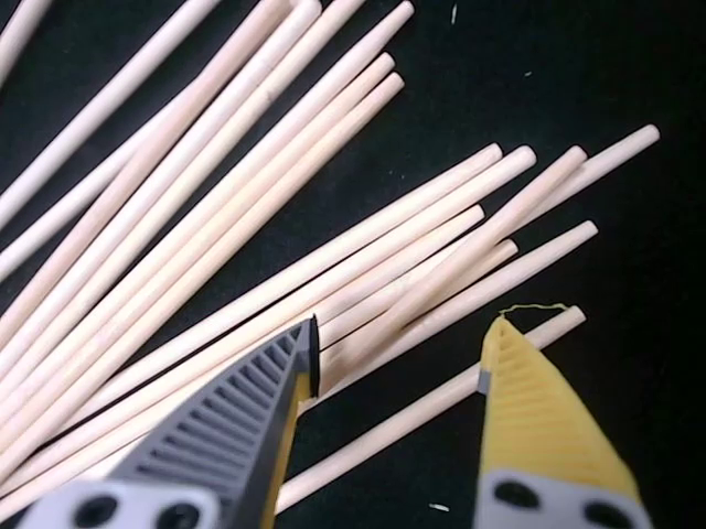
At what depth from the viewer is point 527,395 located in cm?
10.0

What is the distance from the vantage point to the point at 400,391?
0.443 ft

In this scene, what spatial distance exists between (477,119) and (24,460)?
161 millimetres

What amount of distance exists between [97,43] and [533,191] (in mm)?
124

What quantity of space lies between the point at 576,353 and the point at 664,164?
0.171 ft

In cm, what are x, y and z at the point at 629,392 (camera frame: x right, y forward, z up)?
(7.4, 12.9, -3.5)

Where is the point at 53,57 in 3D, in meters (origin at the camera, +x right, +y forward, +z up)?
(-0.080, 0.141, 0.056)

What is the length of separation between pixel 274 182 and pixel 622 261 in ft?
0.30

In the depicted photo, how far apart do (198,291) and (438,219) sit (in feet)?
0.23

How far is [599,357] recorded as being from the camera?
12.9 centimetres

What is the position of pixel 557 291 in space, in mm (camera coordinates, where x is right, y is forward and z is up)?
(56, 130, -9)

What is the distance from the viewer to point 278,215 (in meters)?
0.14

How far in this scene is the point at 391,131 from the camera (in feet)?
0.43

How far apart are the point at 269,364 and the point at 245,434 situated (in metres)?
0.02

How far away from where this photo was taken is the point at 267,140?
0.14 metres

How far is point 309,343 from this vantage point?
114 mm

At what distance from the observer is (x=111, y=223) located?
14.2 centimetres

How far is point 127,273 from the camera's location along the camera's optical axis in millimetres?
145
